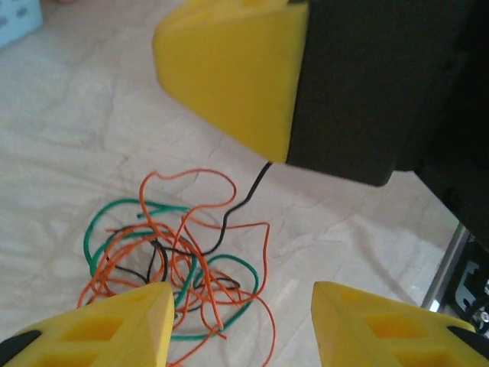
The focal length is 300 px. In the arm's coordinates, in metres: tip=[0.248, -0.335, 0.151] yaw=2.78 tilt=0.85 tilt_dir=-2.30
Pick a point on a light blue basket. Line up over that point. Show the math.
Light blue basket: at (21, 15)
Where the gripper would land: (170, 291)
Error right in the picture: about -0.114 m
Error up in the picture: about 0.174 m
Picture right, in the arm's axes = (cos(yaw), sin(yaw)) = (cos(2.78), sin(2.78)) = (-0.935, 0.354)
Picture up, in the arm's axes = (-sin(yaw), cos(yaw)) = (-0.354, -0.935)
Move = error right * picture right + error up * picture up = -0.114 * (-0.935, 0.354) + 0.174 * (-0.354, -0.935) = (0.045, -0.203) m
New position = tip + move = (0.248, -0.335) + (0.045, -0.203) = (0.293, -0.538) m
Distance to move = sqrt(0.045^2 + (-0.203)^2) = 0.208 m
Lined up to begin with (within 0.02 m)? 0.208 >= 0.02, so no
